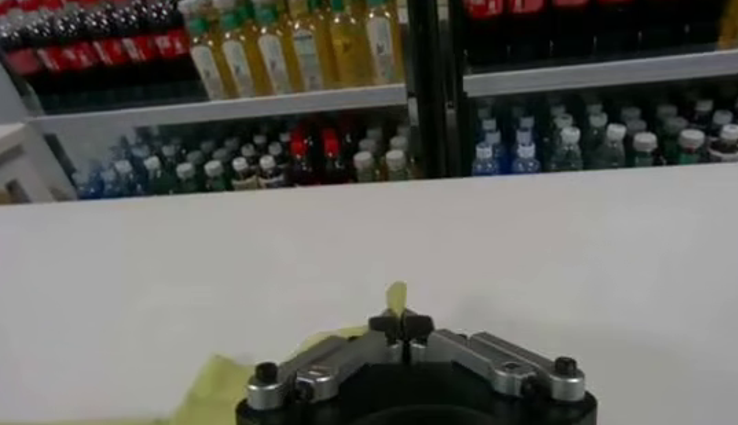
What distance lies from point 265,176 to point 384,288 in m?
0.781

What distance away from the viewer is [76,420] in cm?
24.9

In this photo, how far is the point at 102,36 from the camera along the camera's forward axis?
93.8cm

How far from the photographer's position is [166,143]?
118.9cm

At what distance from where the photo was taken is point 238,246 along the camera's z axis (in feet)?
1.176

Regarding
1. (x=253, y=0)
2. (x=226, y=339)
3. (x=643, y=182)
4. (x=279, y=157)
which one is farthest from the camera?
(x=279, y=157)

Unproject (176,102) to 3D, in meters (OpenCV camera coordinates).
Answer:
(-0.401, -0.229, 0.974)

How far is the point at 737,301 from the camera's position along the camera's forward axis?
237mm

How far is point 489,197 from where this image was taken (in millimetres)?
356

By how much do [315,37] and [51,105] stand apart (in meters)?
0.646

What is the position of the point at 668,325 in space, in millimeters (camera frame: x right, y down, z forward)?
(159, 60, 232)

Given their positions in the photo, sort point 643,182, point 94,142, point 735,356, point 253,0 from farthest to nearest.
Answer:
1. point 94,142
2. point 253,0
3. point 643,182
4. point 735,356

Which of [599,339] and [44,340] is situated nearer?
[599,339]

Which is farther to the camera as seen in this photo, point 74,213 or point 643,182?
point 74,213

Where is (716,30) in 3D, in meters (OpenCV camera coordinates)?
(0.578, -0.301, 0.732)

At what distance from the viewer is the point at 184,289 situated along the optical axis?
0.329 m

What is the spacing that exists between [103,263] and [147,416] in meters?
0.175

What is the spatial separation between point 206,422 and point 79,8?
99.1cm

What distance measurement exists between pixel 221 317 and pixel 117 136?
1.109m

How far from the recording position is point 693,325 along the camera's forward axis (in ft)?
0.752

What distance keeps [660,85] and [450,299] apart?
0.944 m

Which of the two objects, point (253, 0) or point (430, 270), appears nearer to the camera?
point (430, 270)

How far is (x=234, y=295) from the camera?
313 millimetres
